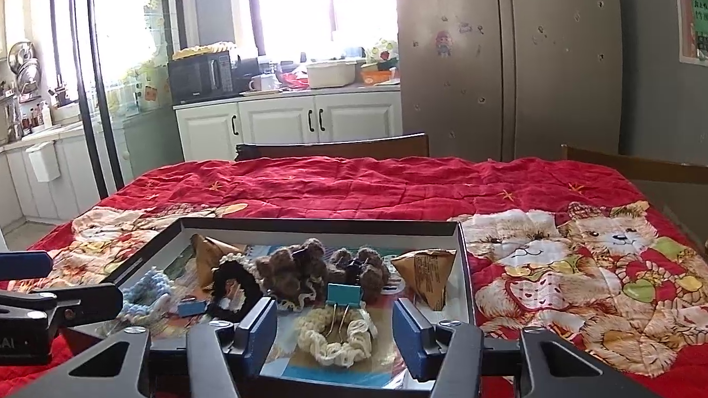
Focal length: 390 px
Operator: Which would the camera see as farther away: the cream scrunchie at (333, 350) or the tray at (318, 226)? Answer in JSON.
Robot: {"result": "tray"}
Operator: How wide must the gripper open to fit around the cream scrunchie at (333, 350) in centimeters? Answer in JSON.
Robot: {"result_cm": 5.5}
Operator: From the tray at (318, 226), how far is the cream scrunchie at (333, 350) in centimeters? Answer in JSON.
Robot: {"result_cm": 17.8}
